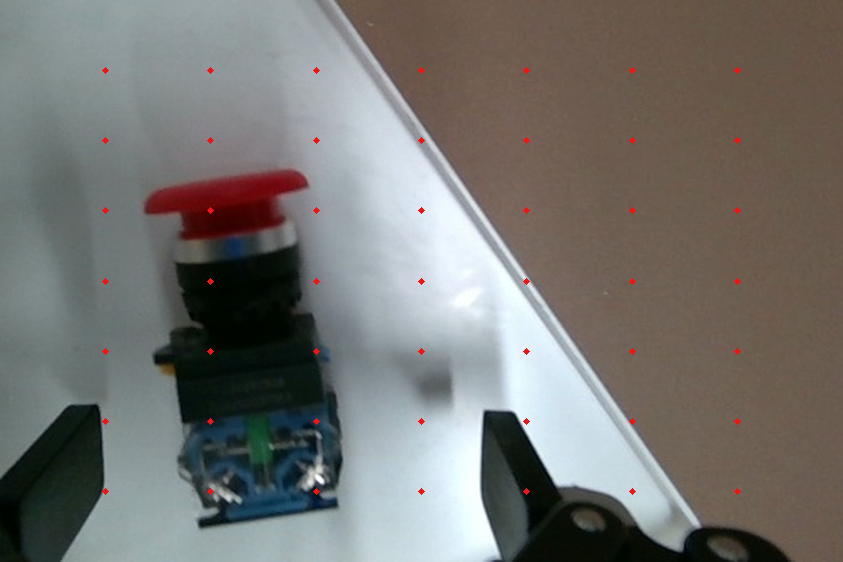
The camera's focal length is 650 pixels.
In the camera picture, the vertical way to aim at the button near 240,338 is up.
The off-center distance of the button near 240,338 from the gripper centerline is 1.3 cm to the left.
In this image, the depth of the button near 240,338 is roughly 15.2 cm.
